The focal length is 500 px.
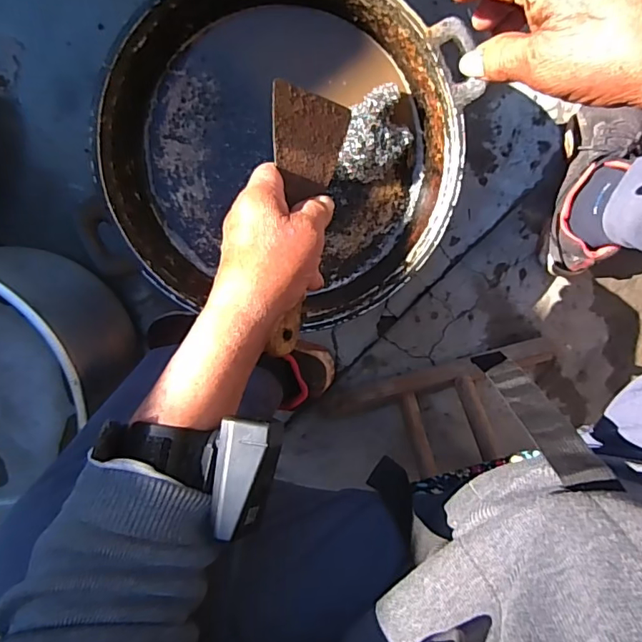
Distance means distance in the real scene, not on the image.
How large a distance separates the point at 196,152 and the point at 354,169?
0.196 meters

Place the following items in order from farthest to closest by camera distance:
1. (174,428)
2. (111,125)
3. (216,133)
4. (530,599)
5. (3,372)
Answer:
1. (3,372)
2. (216,133)
3. (111,125)
4. (174,428)
5. (530,599)

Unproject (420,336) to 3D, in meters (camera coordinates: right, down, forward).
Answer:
(0.154, 0.020, 0.752)

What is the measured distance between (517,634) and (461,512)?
16.2 cm

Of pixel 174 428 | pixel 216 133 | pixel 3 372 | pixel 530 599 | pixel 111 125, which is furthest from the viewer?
pixel 3 372

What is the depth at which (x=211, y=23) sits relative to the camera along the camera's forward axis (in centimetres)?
54.7

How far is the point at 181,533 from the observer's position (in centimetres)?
29.0

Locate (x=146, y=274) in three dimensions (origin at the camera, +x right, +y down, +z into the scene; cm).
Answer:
(-18.6, -5.3, 54.6)

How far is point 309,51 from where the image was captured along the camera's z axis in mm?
557

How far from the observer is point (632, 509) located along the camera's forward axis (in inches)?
9.50

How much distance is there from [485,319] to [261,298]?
51.6cm

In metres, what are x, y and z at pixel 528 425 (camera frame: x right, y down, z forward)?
(0.163, 0.079, 0.387)

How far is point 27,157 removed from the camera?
74.5 centimetres

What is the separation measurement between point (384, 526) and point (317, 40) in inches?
20.17

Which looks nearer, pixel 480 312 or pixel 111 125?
pixel 111 125

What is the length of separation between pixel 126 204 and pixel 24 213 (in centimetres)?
31.8

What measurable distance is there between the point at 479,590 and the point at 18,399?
2.075 feet

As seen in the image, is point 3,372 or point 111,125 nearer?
point 111,125

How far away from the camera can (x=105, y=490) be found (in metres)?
0.287

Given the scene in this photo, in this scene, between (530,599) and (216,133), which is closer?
(530,599)

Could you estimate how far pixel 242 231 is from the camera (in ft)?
1.078

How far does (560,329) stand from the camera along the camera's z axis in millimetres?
739

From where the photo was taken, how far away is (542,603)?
21.8 cm
